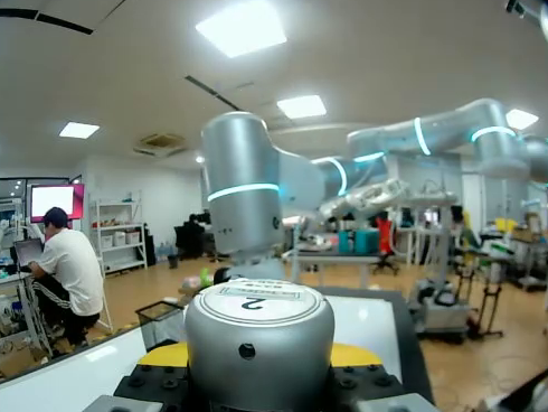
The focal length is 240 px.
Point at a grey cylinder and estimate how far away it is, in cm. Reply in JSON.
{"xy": [242, 167], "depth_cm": 28.6}
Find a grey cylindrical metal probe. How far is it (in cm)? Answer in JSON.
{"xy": [244, 406], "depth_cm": 6.4}
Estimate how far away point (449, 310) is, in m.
1.446
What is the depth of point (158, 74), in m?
1.886
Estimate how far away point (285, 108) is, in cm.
305.8
